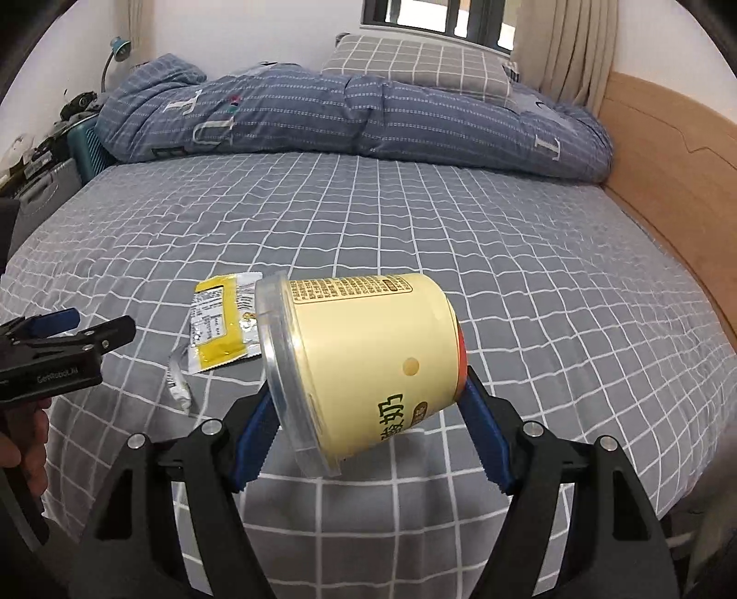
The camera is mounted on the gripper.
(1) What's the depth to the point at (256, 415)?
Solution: Maybe 3.1 in.
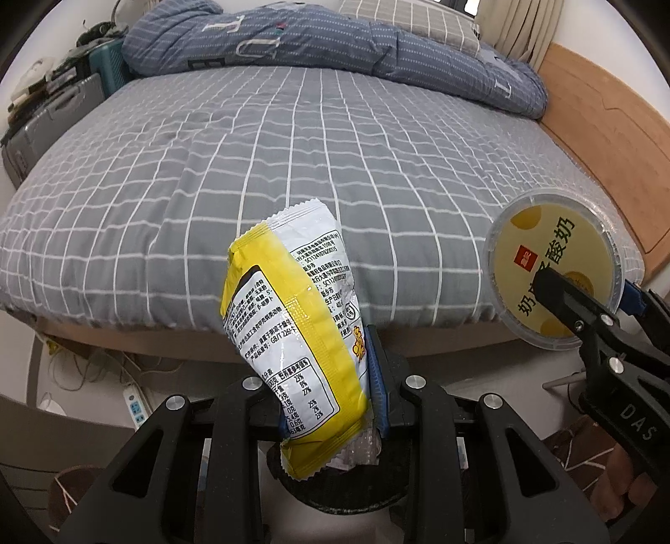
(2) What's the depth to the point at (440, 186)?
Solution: Maybe 11.9 in.
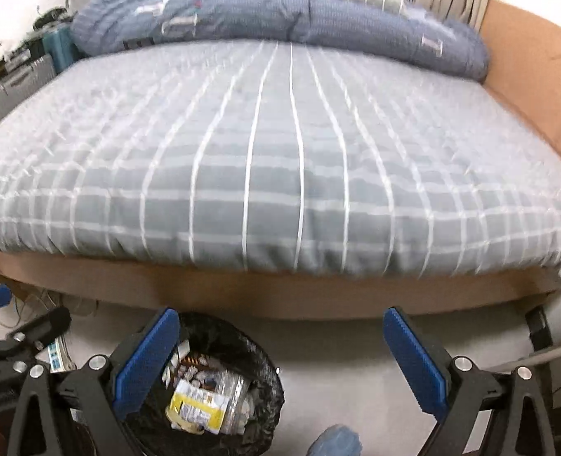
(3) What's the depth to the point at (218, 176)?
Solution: Maybe 8.7 in.
